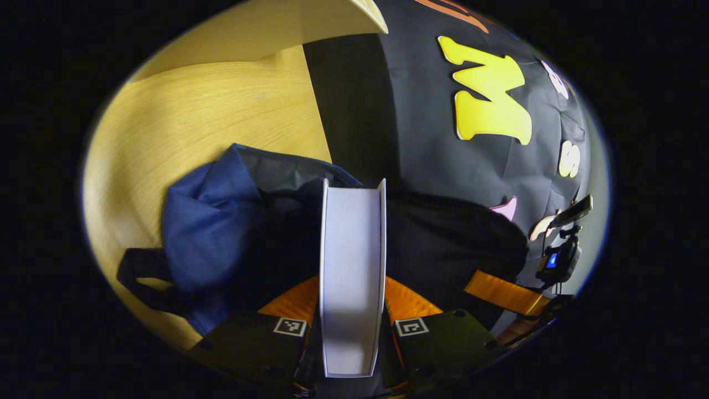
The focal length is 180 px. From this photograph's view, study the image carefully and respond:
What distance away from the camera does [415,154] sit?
12.67 inches

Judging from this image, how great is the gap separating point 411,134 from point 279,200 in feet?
0.891

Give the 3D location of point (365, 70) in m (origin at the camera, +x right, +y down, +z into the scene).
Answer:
(0.023, -0.307, 0.263)

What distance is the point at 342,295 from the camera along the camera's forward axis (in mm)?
88

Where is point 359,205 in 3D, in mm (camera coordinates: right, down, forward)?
(3, 3, 107)

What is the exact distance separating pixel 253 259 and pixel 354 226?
13.3 cm

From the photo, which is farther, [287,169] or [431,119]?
[431,119]

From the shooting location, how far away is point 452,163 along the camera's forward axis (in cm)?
32.2

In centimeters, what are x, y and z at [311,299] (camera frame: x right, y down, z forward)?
(-2.6, 6.8, 9.0)

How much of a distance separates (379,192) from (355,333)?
0.340 feet

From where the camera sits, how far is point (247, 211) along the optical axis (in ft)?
0.554

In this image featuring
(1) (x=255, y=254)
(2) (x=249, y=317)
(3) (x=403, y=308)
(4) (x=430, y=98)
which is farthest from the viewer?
(4) (x=430, y=98)

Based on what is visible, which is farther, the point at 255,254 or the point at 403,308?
the point at 255,254

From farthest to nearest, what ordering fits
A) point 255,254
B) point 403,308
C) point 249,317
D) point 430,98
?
point 430,98, point 255,254, point 403,308, point 249,317

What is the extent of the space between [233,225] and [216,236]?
25 millimetres

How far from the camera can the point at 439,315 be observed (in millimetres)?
64

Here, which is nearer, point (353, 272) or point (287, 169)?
point (353, 272)

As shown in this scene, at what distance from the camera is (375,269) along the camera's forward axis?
0.313 feet

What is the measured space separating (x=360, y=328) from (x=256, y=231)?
0.155m

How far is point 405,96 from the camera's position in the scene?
27.6cm

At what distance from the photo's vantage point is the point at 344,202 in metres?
0.108

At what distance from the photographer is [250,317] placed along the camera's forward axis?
5.8cm

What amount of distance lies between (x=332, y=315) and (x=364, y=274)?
1.41 inches
